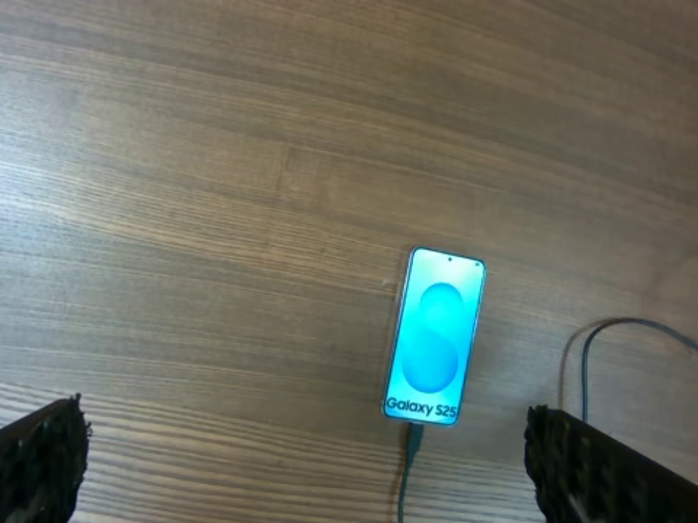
Operator: Along the gripper's pointing direction, how far is the fingertip plane from the phone located at x=442, y=285? [cm] Reply in plain English.
Robot: About 28.2 cm.
Operator: Whether the phone located at x=442, y=285 is to the gripper's right.
Robot: yes
